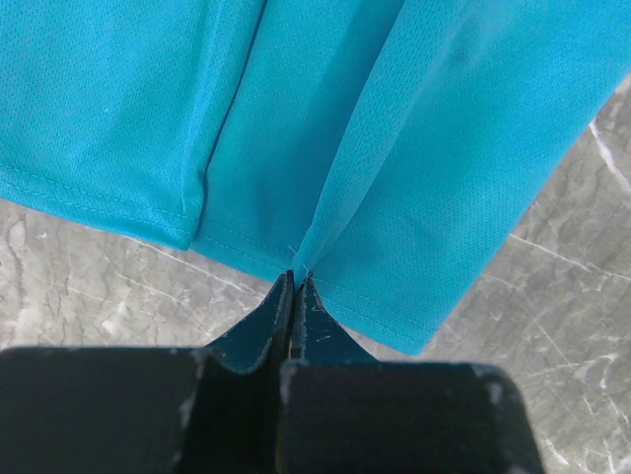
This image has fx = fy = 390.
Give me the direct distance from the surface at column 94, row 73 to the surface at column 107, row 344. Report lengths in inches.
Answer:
The vector from the surface at column 94, row 73 to the surface at column 107, row 344 has a length of 5.5 inches.
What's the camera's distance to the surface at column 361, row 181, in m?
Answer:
In camera coordinates, the surface at column 361, row 181 has a depth of 0.156 meters.
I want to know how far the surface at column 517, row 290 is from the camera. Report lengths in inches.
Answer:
The surface at column 517, row 290 has a depth from the camera of 7.5 inches.
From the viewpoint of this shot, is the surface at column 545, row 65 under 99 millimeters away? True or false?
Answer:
False.
